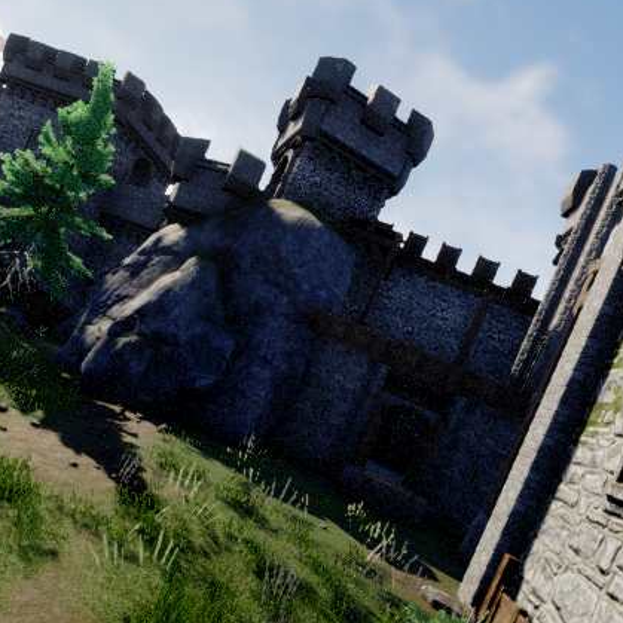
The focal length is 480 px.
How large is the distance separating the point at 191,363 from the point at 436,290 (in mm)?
14715

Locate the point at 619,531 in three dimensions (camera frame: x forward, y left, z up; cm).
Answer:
(723, -459, -333)

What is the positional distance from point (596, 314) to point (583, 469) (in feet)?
10.9

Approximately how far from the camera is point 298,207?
22.3m

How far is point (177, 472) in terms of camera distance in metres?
10.4

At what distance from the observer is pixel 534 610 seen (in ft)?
27.2

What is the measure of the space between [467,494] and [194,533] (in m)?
12.7

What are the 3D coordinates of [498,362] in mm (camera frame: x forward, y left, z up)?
(25024, -9433, -2711)

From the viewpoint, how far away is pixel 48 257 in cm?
1960

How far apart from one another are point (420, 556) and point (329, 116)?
1961 cm

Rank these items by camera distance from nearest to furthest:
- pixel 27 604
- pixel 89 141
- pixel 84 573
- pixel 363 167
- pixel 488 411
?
pixel 27 604
pixel 84 573
pixel 488 411
pixel 89 141
pixel 363 167

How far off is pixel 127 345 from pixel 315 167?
13.3 metres

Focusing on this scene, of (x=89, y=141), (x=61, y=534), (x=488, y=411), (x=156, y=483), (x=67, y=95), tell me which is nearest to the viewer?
(x=61, y=534)

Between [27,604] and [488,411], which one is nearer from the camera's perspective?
[27,604]

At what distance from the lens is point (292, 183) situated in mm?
23849

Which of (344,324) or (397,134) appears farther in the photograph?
(397,134)

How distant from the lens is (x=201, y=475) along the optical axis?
10945 millimetres

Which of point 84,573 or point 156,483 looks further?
point 156,483

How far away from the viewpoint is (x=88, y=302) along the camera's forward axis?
62.8 ft

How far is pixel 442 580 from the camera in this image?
11.1 m

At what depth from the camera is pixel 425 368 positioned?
1844 centimetres

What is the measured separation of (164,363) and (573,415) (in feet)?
39.3

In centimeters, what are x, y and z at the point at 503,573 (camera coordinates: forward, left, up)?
(941, -383, -529)
